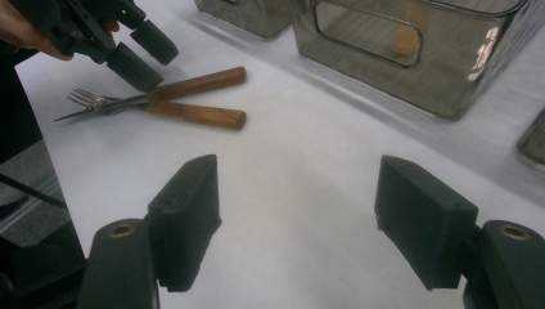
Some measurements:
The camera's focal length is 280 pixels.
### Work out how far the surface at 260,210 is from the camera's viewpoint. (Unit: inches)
It's 7.3 in away.

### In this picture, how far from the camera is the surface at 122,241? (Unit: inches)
Approximately 2.4 in.

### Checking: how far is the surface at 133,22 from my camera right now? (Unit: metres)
The surface at 133,22 sits about 0.259 m away.

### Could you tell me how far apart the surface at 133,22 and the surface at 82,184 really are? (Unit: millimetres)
approx 154 mm

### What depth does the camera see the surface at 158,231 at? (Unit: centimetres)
6.6 cm, roughly.

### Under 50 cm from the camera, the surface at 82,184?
yes

